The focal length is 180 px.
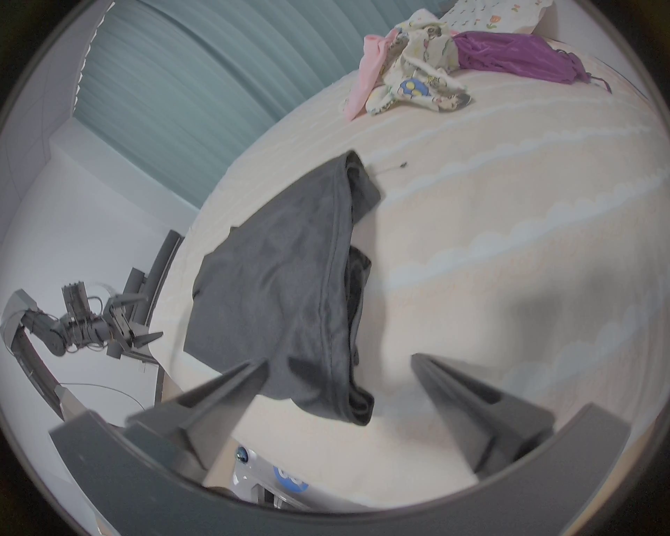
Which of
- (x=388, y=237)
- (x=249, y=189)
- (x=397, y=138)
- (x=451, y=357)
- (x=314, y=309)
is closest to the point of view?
(x=451, y=357)

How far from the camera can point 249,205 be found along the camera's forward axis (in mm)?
368

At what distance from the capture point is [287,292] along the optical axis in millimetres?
127

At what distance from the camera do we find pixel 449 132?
142 millimetres

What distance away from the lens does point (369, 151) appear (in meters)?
0.200

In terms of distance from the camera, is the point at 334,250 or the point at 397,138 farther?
the point at 397,138

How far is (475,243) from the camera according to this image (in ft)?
0.312

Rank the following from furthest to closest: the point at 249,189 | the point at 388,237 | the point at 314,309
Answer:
1. the point at 249,189
2. the point at 388,237
3. the point at 314,309

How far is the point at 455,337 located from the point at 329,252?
9.0 cm

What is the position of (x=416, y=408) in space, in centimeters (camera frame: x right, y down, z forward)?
(4.4, 7.4, 7.6)

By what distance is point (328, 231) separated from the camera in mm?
130

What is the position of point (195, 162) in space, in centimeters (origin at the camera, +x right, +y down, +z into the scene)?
(-151.8, -116.3, 148.4)

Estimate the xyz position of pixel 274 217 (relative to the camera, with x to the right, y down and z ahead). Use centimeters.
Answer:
(-6.6, -5.7, 19.0)

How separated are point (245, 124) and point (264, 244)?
178.7 centimetres

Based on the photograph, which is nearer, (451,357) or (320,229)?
(451,357)

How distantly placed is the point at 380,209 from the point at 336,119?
32.8 cm

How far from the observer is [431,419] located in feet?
0.229

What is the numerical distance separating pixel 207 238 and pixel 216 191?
2.041ft

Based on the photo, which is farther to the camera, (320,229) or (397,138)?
(397,138)

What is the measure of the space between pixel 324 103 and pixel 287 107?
102.5 centimetres

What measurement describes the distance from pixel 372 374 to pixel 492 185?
0.157m

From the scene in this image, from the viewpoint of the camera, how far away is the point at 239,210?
0.394m

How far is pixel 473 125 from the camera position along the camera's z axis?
0.417 ft
